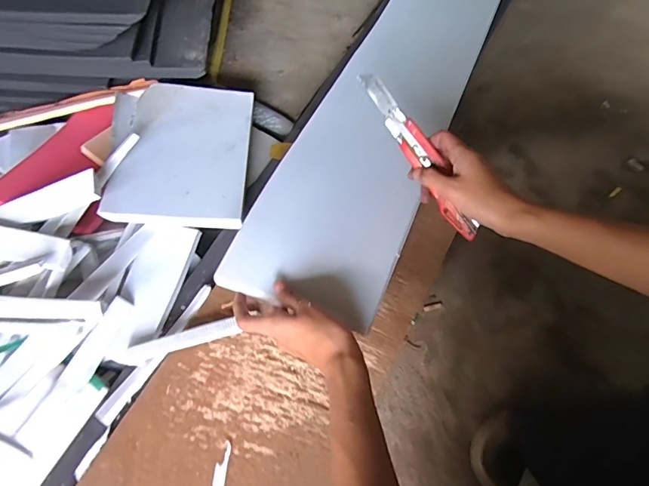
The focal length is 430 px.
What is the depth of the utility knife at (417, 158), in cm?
44.3
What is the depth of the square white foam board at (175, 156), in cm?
58.1
